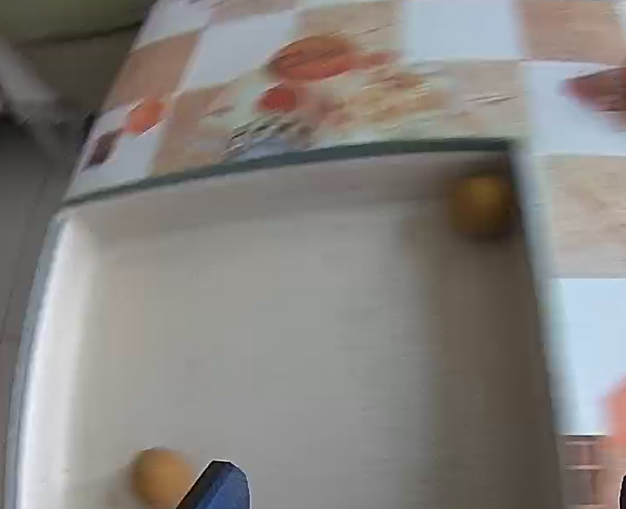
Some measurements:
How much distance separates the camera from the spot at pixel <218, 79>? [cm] 29.8 centimeters.
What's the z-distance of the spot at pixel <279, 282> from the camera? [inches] 8.5 inches.
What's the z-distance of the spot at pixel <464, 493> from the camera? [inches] 6.2 inches.
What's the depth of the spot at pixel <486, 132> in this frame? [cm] 23.0 centimeters.
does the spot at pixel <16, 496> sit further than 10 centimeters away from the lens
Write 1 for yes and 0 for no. 1
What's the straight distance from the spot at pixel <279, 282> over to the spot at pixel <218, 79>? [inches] 5.8 inches.
